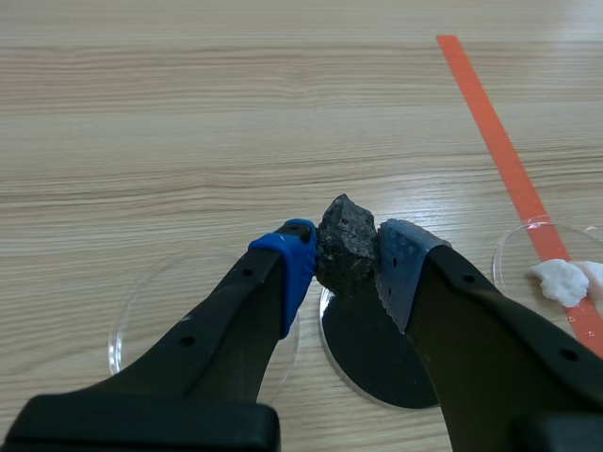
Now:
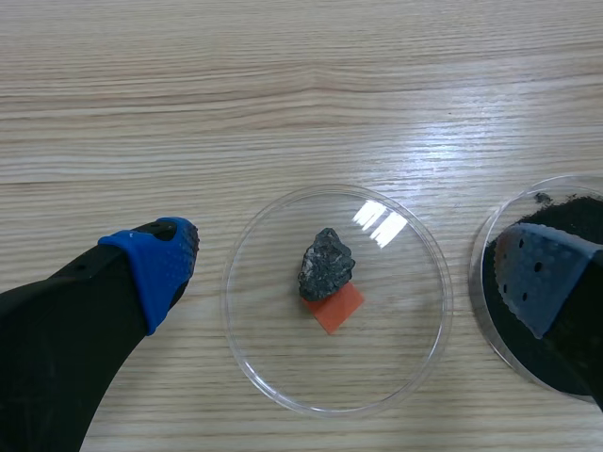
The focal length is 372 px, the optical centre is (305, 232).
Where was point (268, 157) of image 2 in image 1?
[163, 235]
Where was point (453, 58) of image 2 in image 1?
[308, 164]
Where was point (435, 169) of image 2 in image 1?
hidden
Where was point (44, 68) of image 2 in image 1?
out of view
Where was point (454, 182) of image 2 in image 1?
hidden
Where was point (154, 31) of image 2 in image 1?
[83, 148]
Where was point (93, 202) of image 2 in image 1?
[9, 275]
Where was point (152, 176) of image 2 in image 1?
[65, 252]
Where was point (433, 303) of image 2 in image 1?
[290, 342]
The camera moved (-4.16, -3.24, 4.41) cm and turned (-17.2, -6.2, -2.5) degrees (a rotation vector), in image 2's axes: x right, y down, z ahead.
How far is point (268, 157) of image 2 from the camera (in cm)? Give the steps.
In image 1: (163, 235)
Lens distortion: small
With the camera's turn undone = (163, 235) rotated by (17.2, 6.2, 2.5) degrees = (205, 116)
Shift in x = 205 - 268 = -63 px
Pixels from centre = 205 - 305 = -100 px
Depth = (focal length * move right - pixels from centre * move ahead) / shift = (372 * (-4.16) - (-100) * 4.41) / (-63) = (-1547.52 - (-441)) / (-63) = -1106.52 / (-63) = 17.6 cm
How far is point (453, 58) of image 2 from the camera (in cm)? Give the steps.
In image 1: (308, 164)
Lens distortion: small
With the camera's turn undone = (308, 164) rotated by (17.2, 6.2, 2.5) degrees = (357, 38)
Shift in x = 357 - 453 = -96 px
Pixels from centre = 357 - 305 = 52 px
Depth = (focal length * move right - pixels from centre * move ahead) / shift = (372 * (-4.16) - 52 * 4.41) / (-96) = (-1547.52 - 229.32) / (-96) = -1776.84 / (-96) = 18.5 cm
